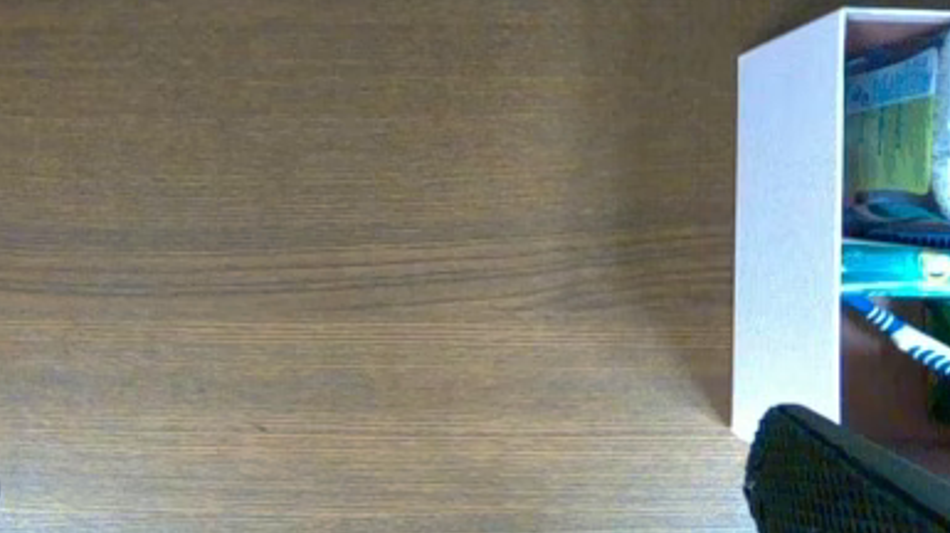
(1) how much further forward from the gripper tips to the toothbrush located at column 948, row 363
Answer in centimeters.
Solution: 22.2 cm more.
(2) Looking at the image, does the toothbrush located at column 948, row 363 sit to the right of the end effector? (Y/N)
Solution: Y
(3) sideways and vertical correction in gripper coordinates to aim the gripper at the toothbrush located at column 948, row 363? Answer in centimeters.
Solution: Shift 26.4 cm to the right and 17.2 cm down.
